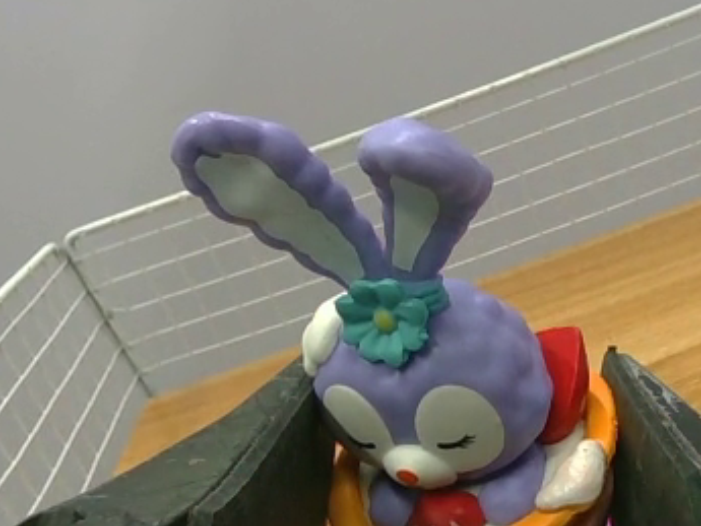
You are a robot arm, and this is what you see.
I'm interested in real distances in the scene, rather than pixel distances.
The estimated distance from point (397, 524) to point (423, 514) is 0.4cm.
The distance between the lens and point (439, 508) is 10.7cm.
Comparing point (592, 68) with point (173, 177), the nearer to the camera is point (592, 68).
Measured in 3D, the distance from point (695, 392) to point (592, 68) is 13.5cm.
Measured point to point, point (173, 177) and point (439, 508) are 41.6cm apart.
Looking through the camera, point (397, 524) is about 10.8cm away.
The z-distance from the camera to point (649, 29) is 27.1cm.
